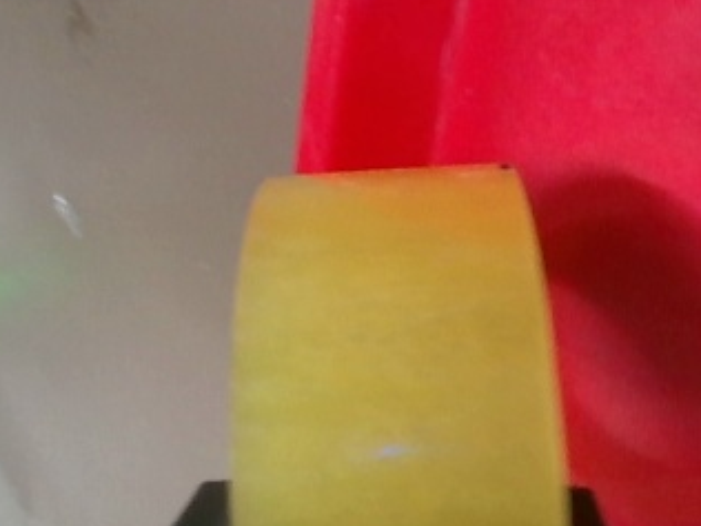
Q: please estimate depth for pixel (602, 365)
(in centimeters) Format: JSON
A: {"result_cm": 20.3}
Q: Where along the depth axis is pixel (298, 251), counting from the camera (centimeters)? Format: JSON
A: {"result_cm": 14.4}
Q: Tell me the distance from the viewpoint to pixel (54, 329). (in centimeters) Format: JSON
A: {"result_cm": 55.6}
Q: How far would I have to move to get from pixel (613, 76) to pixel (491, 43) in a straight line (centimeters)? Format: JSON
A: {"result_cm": 3.9}
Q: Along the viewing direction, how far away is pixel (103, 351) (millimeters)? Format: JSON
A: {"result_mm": 493}
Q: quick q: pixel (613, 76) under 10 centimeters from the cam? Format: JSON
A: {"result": false}
